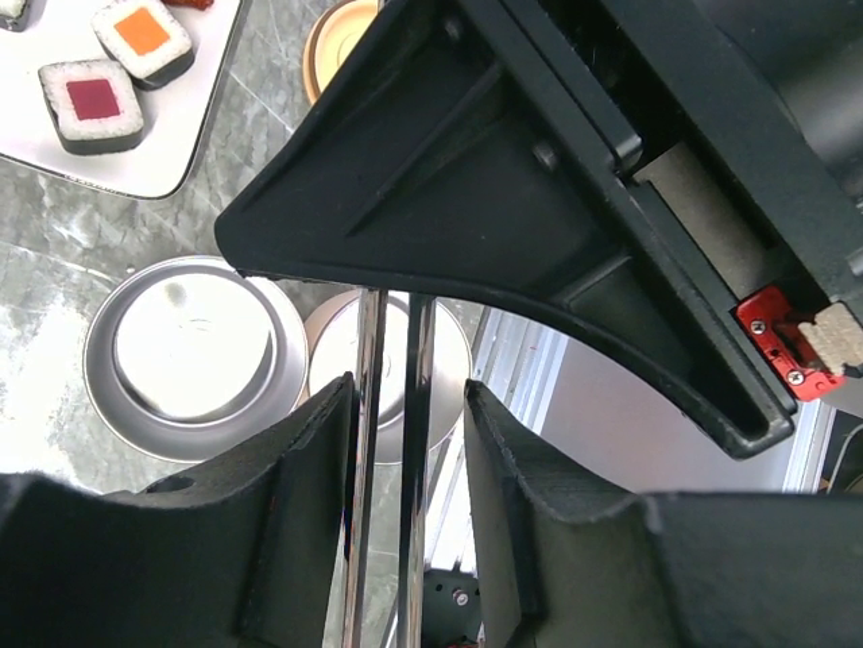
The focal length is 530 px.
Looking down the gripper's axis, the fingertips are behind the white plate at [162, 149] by 196 mm.
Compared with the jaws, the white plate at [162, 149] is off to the left.
